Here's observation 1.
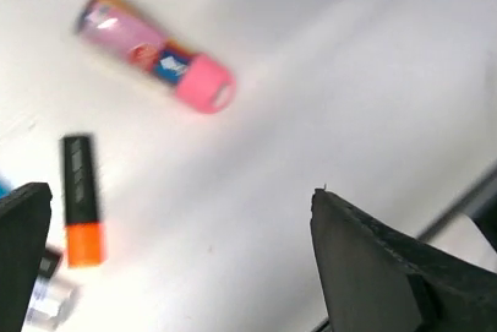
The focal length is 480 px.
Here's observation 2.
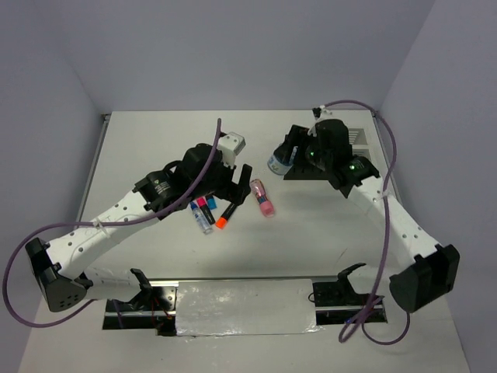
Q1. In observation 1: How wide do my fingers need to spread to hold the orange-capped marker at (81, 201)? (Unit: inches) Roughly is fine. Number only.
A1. 1

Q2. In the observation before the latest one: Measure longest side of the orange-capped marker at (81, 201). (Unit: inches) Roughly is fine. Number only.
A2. 4

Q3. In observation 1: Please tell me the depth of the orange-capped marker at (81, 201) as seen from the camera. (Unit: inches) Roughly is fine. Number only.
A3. 15

